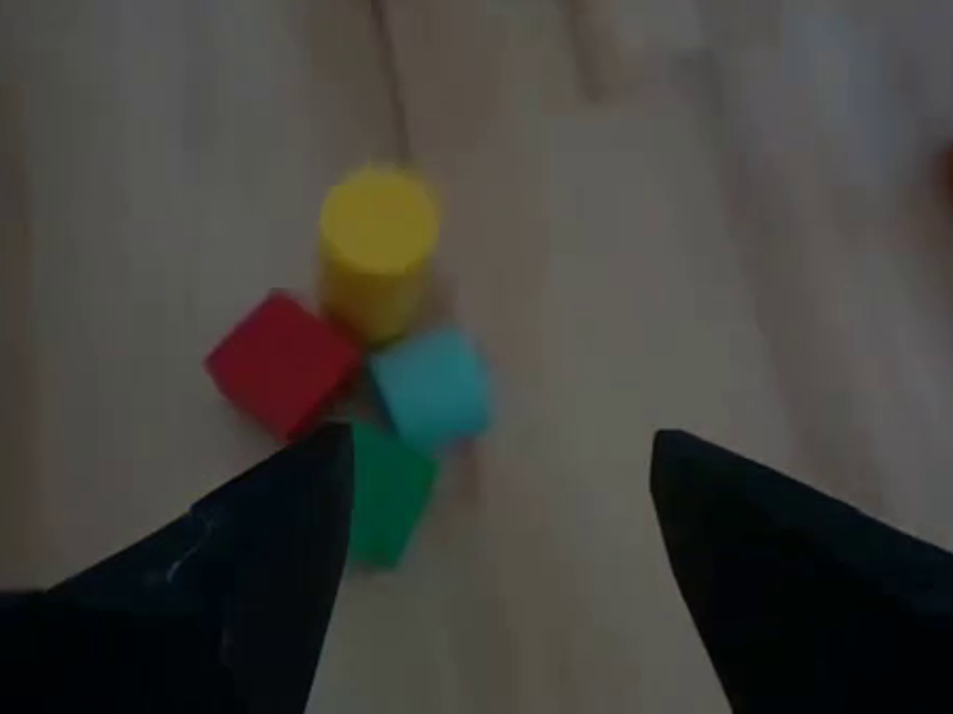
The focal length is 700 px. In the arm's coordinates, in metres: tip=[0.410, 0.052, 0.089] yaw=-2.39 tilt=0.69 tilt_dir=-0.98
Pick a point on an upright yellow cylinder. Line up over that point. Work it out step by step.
Upright yellow cylinder: pixel (378, 250)
Going straight down, the gripper lands at: (436, 509)
Gap right in the image ≈ -0.022 m
Gap up in the image ≈ 0.056 m
Image right, in the arm's axes = (cos(yaw), sin(yaw)) = (cos(-2.39), sin(-2.39)) = (-0.731, -0.683)
Image up, in the arm's axes = (-sin(yaw), cos(yaw)) = (0.683, -0.731)
Move = gap right × image right + gap up × image up = -0.022 × (-0.731, -0.683) + 0.056 × (0.683, -0.731) = (0.054, -0.026) m
Goal = tip + move = (0.410, 0.052) + (0.054, -0.026) = (0.464, 0.026) m
Distance to move = √(0.054² + (-0.026)²) = 0.060 m
Lined up before moving (within 0.02 m)? 0.060 ≥ 0.02, so no
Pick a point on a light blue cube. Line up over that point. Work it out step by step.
Light blue cube: pixel (433, 386)
Going straight down, the gripper lands at: (436, 509)
Gap right in the image ≈ -0.003 m
Gap up in the image ≈ 0.033 m
Image right, in the arm's axes = (cos(yaw), sin(yaw)) = (cos(-2.39), sin(-2.39)) = (-0.731, -0.683)
Image up, in the arm's axes = (-sin(yaw), cos(yaw)) = (0.683, -0.731)
Move = gap right × image right + gap up × image up = -0.003 × (-0.731, -0.683) + 0.033 × (0.683, -0.731) = (0.025, -0.022) m
Goal = tip + move = (0.410, 0.052) + (0.025, -0.022) = (0.435, 0.030) m
Distance to move = √(0.025² + (-0.022)²) = 0.033 m
Lined up before moving (within 0.02 m)? 0.033 ≥ 0.02, so no
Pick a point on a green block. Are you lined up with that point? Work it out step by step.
Green block: pixel (391, 493)
Going straight down, the gripper lands at: (436, 509)
Gap right in the image ≈ -0.015 m
Gap up in the image ≈ 0.002 m
Image right, in the arm's axes = (cos(yaw), sin(yaw)) = (cos(-2.39), sin(-2.39)) = (-0.731, -0.683)
Image up, in the arm's axes = (-sin(yaw), cos(yaw)) = (0.683, -0.731)
Move = gap right × image right + gap up × image up = -0.015 × (-0.731, -0.683) + 0.002 × (0.683, -0.731) = (0.012, 0.009) m
Goal = tip + move = (0.410, 0.052) + (0.012, 0.009) = (0.422, 0.061) m
Distance to move = √(0.012² + 0.009²) = 0.015 m
Lined up (within 0.02 m)? 0.015 < 0.02, so yes
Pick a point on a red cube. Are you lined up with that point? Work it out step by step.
Red cube: pixel (280, 363)
Going straight down, the gripper lands at: (436, 509)
Gap right in the image ≈ -0.046 m
Gap up in the image ≈ 0.035 m
Image right, in the arm's axes = (cos(yaw), sin(yaw)) = (cos(-2.39), sin(-2.39)) = (-0.731, -0.683)
Image up, in the arm's axes = (-sin(yaw), cos(yaw)) = (0.683, -0.731)
Move = gap right × image right + gap up × image up = -0.046 × (-0.731, -0.683) + 0.035 × (0.683, -0.731) = (0.058, 0.006) m
Goal = tip + move = (0.410, 0.052) + (0.058, 0.006) = (0.468, 0.058) m
Distance to move = √(0.058² + 0.006²) = 0.058 m
Lined up (within 0.02 m)? 0.058 ≥ 0.02, so no
